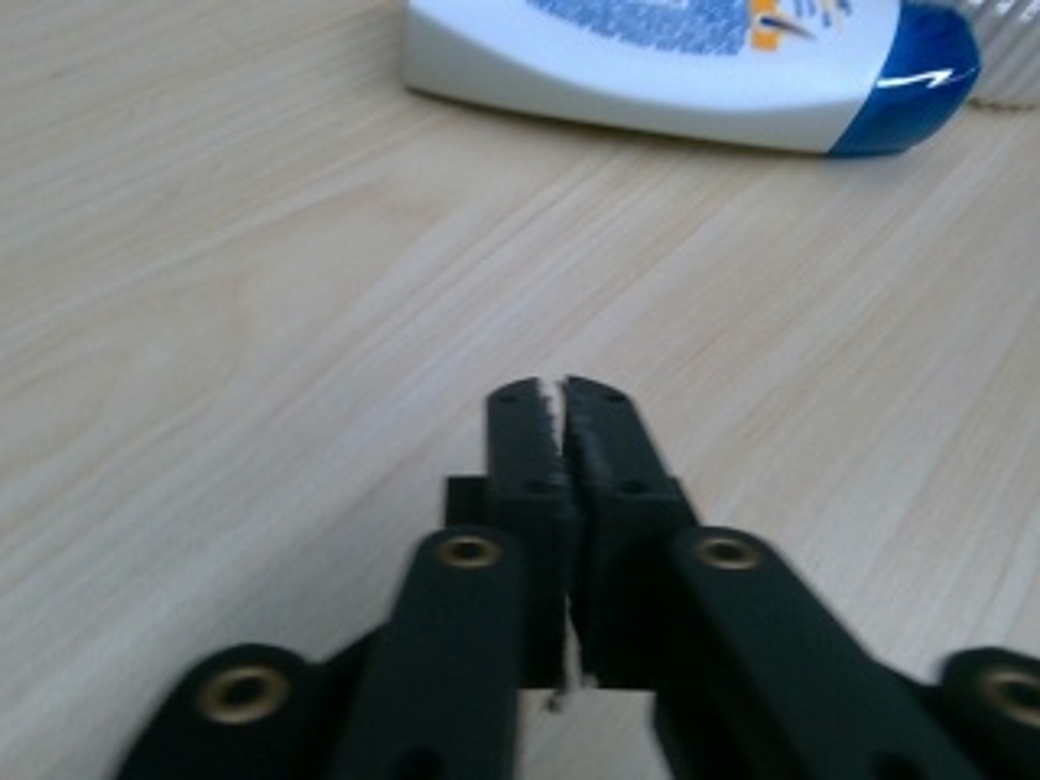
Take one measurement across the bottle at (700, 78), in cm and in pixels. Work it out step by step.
Actual size ≈ 16.5 cm
Edges: (404, 78), (973, 78)
Apparent size = 973 − 404 = 569 px
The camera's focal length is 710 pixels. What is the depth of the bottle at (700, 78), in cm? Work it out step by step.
Depth = focal length × actual size / apparent size = 710 × 16.5 / 569 = 20.6 cm
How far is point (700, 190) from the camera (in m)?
0.206
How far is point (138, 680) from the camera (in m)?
0.121
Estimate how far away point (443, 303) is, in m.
0.172
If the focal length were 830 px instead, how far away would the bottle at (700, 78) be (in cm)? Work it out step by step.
Depth = focal length × actual size / apparent size = 830 × 16.5 / 569 = 24.1 cm
